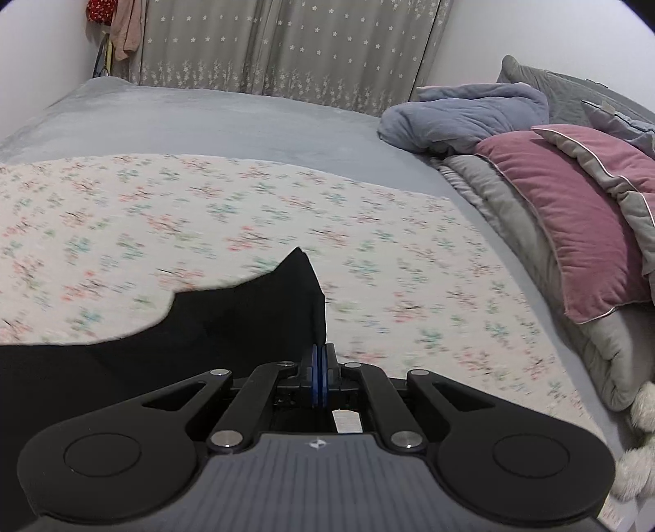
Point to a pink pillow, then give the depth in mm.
(573,229), 352 mm

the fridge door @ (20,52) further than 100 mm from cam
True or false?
fridge door not visible

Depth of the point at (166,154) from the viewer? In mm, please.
478 mm

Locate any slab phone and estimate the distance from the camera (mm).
no slab phone in this image

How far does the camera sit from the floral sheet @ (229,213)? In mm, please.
376 mm

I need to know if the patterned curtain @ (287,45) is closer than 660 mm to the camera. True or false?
false

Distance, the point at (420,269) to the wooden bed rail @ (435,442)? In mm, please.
not in frame

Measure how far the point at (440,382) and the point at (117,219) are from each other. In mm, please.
390 mm

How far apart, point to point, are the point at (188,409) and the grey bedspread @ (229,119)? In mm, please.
812 mm

